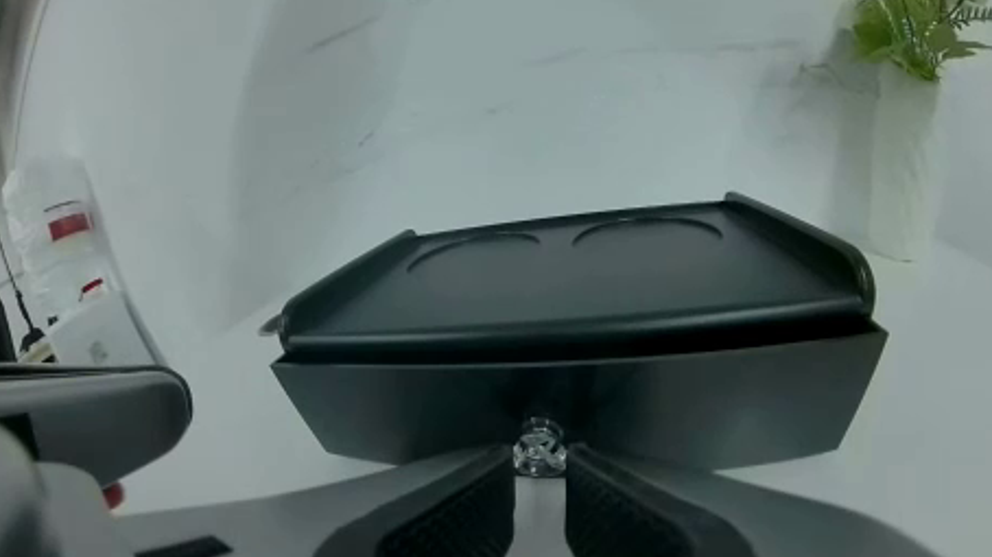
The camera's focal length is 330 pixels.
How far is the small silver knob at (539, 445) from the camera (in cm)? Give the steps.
Real size: about 1.8 cm
Edge pixels: (539, 418), (539, 477)
Apparent size = 477 - 418 = 59 px
Depth = focal length * real size / apparent size = 330 * 1.8 / 59 = 10.1 cm
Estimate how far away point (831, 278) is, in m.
0.09
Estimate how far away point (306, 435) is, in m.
0.17
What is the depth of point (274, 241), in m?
0.41
